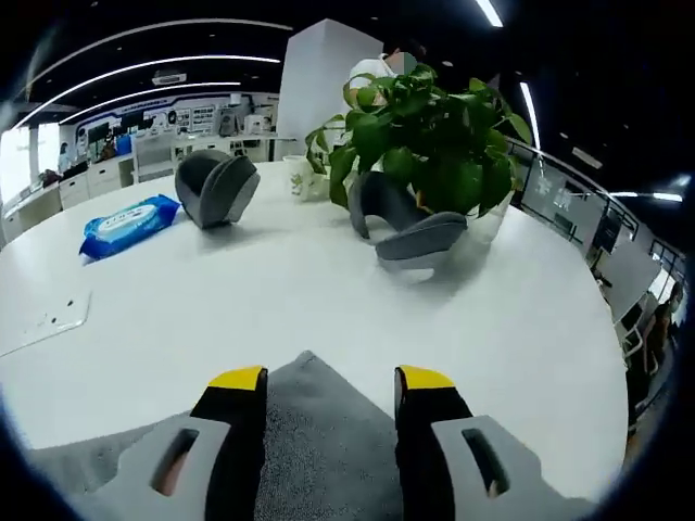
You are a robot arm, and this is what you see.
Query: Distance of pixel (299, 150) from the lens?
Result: about 2676 mm
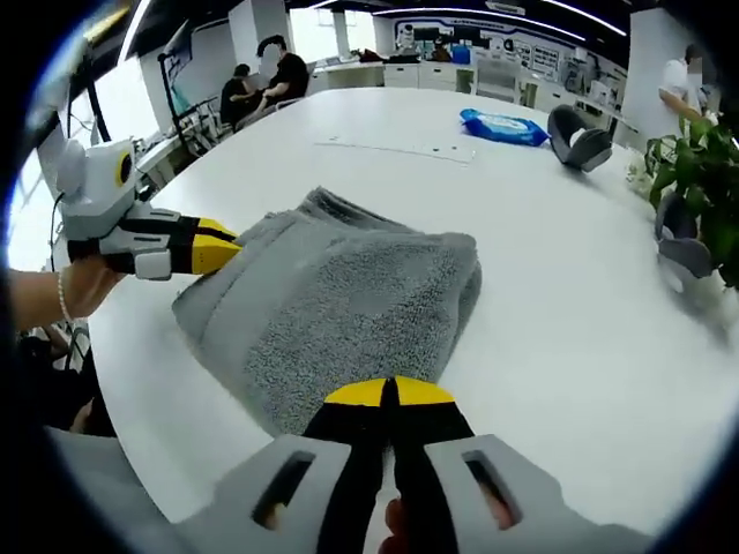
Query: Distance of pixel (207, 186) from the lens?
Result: about 379 mm
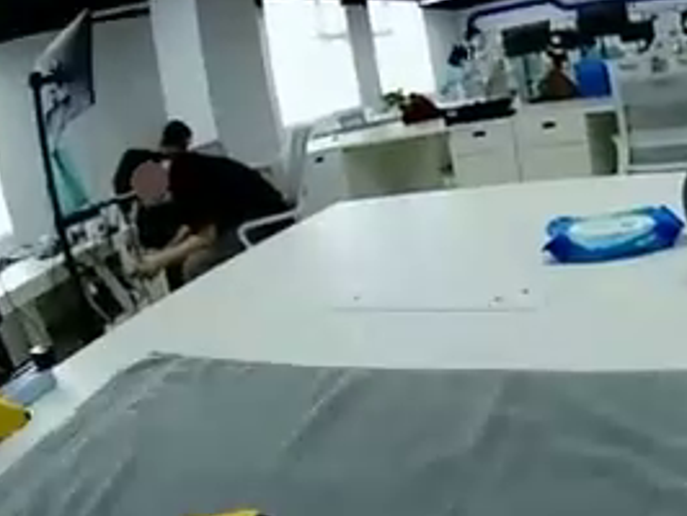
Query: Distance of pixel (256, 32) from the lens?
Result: about 4958 mm
